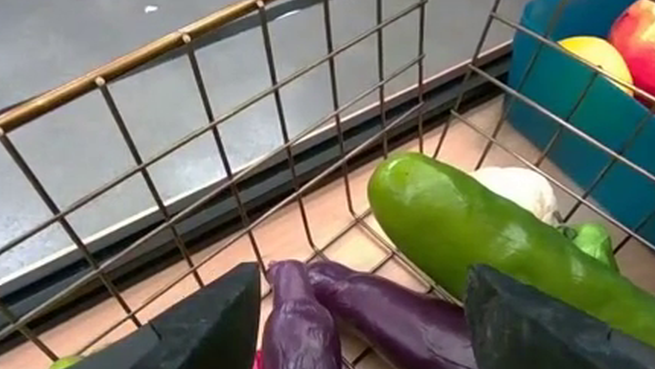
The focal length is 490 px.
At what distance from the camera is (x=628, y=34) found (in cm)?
29.0

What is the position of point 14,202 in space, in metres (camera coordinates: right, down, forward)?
(-0.799, 0.045, 1.240)

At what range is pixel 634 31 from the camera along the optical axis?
0.289 m

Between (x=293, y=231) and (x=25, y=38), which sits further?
(x=25, y=38)

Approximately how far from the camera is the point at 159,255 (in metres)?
0.233

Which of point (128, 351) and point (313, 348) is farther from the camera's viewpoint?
point (313, 348)

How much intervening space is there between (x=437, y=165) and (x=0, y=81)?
5.731 feet

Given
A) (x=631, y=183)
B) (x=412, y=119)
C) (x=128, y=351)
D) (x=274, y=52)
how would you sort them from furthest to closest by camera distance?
(x=274, y=52)
(x=412, y=119)
(x=631, y=183)
(x=128, y=351)

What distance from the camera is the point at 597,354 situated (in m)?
0.066

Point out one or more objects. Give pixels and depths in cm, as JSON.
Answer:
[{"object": "green cucumber", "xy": [501, 246], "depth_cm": 17.7}]

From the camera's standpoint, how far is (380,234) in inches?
10.08

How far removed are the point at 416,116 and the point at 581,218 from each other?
4.14 inches

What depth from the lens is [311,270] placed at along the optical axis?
21.3cm

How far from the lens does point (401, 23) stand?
177.3 centimetres

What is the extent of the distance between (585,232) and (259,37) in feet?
5.344

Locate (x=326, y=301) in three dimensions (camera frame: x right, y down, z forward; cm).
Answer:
(0.0, 4.9, 20.6)

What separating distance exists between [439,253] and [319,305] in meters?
0.051

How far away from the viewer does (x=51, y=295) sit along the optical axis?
0.216 meters
